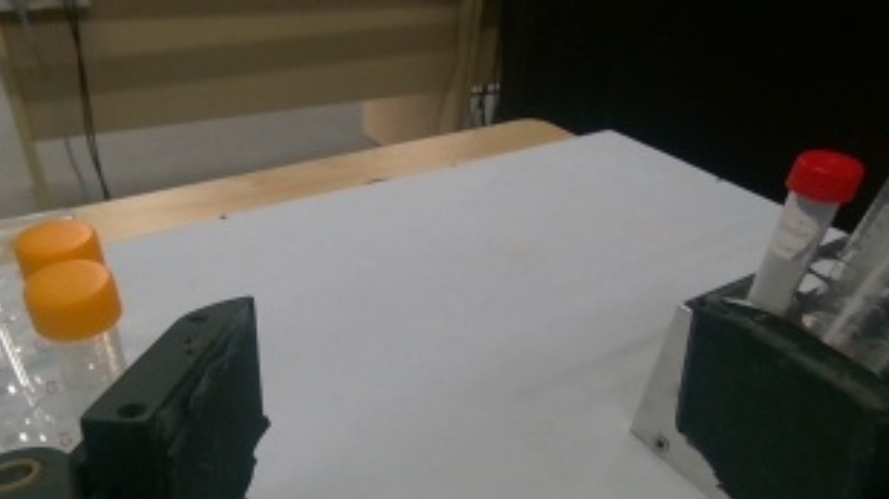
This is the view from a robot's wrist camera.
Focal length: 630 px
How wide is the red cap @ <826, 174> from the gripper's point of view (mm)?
20 mm
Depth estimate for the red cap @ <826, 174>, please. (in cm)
21.5 cm
